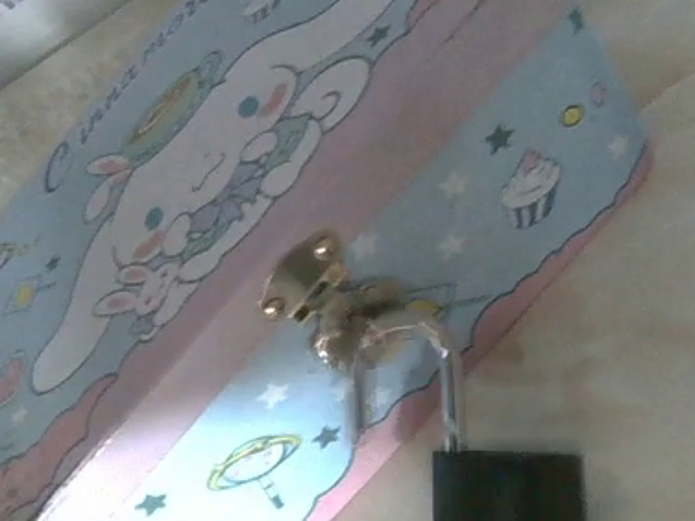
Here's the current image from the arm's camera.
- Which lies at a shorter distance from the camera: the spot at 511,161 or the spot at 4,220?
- The spot at 511,161.
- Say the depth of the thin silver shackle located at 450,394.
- It's about 16.3 cm away.
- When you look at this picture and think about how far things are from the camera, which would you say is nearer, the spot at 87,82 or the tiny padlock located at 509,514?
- The nearer one is the tiny padlock located at 509,514.
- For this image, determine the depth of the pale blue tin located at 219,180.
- 16.4 cm from the camera.
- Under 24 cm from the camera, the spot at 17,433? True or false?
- true
